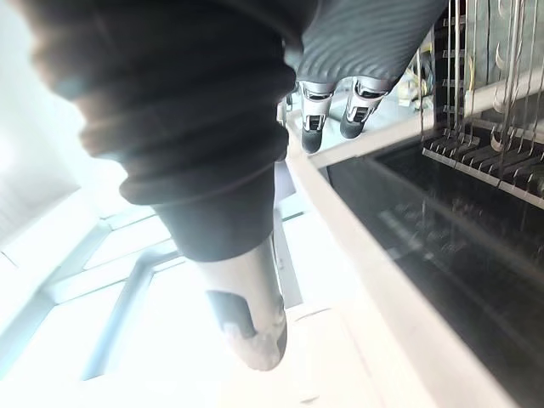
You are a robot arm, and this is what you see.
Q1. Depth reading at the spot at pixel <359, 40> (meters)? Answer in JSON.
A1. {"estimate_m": 0.086}

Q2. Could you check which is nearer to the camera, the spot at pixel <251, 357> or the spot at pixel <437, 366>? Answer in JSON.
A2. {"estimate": "spot at pixel <251, 357>"}

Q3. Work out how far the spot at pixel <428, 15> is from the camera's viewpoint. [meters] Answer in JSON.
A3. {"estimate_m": 0.082}

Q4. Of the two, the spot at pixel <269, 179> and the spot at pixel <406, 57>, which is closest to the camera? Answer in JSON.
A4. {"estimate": "spot at pixel <269, 179>"}

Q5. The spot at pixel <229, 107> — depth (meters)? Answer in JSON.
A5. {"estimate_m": 0.051}

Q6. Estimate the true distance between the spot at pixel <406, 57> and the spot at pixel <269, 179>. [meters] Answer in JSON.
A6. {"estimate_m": 0.085}

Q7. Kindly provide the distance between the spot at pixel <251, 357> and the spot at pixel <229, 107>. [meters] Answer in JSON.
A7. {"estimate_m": 0.066}

